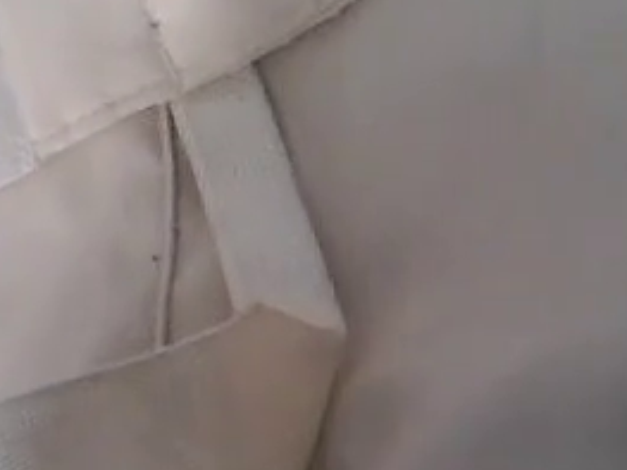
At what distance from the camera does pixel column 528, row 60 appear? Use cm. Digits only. 22
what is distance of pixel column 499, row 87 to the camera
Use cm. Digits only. 22
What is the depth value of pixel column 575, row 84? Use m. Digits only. 0.22
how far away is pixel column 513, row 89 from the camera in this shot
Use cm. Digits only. 22
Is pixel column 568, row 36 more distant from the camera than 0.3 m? no
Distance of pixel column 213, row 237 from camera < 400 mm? yes
